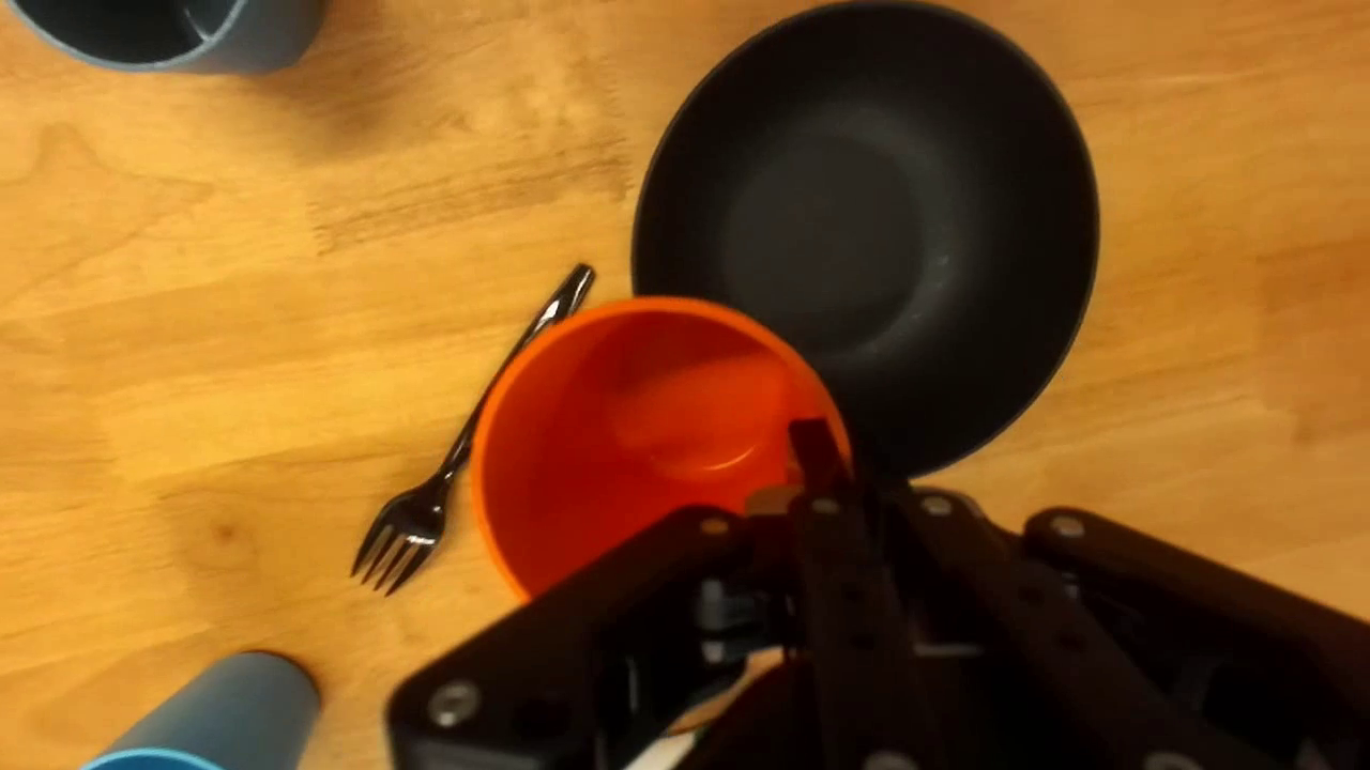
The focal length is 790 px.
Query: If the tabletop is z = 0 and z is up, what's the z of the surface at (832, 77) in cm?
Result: 3.2
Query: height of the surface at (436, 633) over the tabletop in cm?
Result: 0.0
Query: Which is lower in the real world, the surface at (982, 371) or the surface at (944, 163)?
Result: surface at (944, 163)
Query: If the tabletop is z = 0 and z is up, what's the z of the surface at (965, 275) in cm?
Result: 2.0
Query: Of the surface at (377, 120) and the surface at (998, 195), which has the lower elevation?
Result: surface at (377, 120)
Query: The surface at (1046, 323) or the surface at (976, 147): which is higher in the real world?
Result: surface at (1046, 323)
